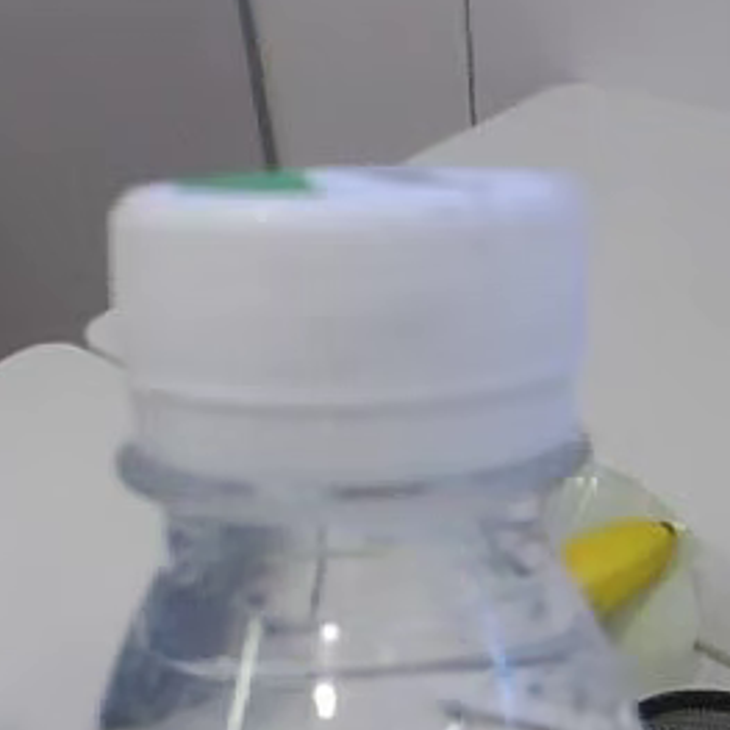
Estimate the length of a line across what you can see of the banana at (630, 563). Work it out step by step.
True size ~ 3.7 cm
Edges: (606, 525), (647, 588)
Size in pixels = sqrt((647 - 606)**2 + (588 - 525)**2) = 75 px
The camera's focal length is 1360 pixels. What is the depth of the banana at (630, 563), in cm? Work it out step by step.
Distance from the camera = focal length * true size / size in pixels = 1360 * 3.7 / 75 = 67.1 cm
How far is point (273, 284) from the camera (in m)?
0.08
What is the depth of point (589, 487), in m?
0.72
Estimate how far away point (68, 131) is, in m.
1.61
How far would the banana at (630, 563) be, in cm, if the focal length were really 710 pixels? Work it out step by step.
Distance from the camera = focal length * true size / size in pixels = 710 * 3.7 / 75 = 35.0 cm
